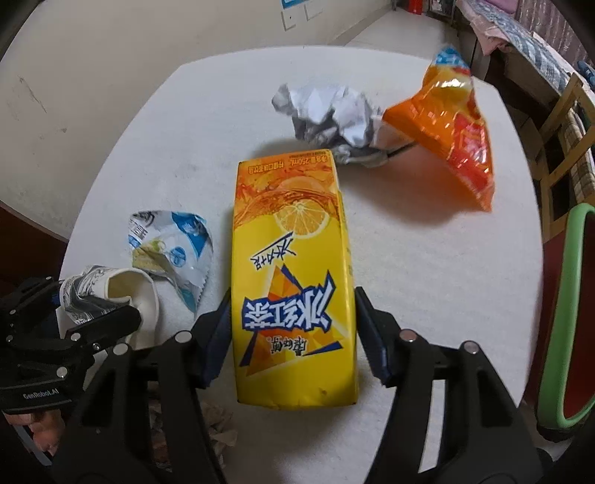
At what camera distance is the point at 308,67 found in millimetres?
225

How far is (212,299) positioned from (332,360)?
0.10 meters

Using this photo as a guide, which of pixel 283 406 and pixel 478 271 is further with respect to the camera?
pixel 478 271

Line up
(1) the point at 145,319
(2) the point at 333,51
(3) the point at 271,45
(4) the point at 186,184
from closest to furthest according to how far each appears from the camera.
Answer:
(1) the point at 145,319 < (4) the point at 186,184 < (2) the point at 333,51 < (3) the point at 271,45

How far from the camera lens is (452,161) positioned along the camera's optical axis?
0.10m

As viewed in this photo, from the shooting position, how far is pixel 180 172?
0.641 feet

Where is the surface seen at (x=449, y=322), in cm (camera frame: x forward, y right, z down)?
(11.5, 9.9, 5.7)

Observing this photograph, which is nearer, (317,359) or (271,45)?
(317,359)

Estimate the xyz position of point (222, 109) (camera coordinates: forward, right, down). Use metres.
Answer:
(0.219, -0.082, -0.138)

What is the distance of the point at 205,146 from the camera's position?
7.94 inches

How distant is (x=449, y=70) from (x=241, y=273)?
192 millimetres

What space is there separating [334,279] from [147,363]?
8.4 centimetres

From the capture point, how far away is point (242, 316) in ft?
0.32

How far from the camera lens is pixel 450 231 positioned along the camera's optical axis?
0.14m

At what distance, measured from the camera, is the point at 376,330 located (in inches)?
3.17

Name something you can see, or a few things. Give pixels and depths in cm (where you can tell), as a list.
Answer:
- crumpled paper ball [327,115]: 12.8 cm
- yellow drink carton [290,242]: 10.7 cm
- blue-and-white wrapper [174,238]: 12.9 cm
- orange snack bag [450,138]: 10.4 cm
- green-rimmed bin [572,298]
- cup [126,287]

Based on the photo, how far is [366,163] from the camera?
15.2cm

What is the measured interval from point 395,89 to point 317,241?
0.664 ft
